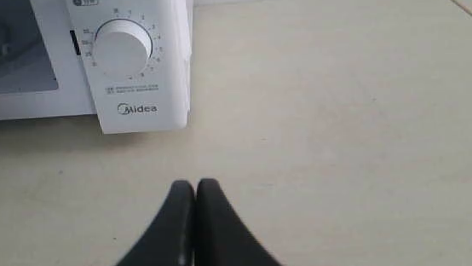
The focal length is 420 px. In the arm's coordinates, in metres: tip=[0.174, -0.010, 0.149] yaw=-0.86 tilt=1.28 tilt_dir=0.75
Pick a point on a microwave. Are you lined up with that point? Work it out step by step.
Microwave: pixel (60, 10)
Spot straight below the gripper: below the image
Offset right in the image ≈ -0.113 m
Offset up in the image ≈ 0.233 m
Image right, in the arm's axes = (cos(yaw), sin(yaw)) = (cos(-0.86), sin(-0.86)) = (0.652, -0.758)
Image up, in the arm's axes = (-sin(yaw), cos(yaw)) = (0.758, 0.652)
Move = offset right × image right + offset up × image up = -0.113 × (0.652, -0.758) + 0.233 × (0.758, 0.652) = (0.103, 0.238) m
New position = tip + move = (0.174, -0.010) + (0.103, 0.238) = (0.277, 0.228) m
Length of the move = √(0.103² + 0.238²) = 0.259 m
Lined up (within 0.02 m)? 0.259 ≥ 0.02, so no
